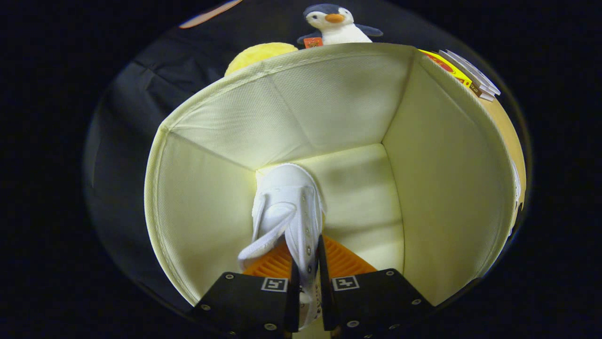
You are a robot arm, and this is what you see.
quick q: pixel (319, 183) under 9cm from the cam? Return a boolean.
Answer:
false
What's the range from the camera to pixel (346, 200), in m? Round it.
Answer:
It's roughly 0.20m from the lens.
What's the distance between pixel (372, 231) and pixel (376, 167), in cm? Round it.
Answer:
Around 10cm, point to point.
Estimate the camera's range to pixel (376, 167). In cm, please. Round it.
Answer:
Close to 19cm.
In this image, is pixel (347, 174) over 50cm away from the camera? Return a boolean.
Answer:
false
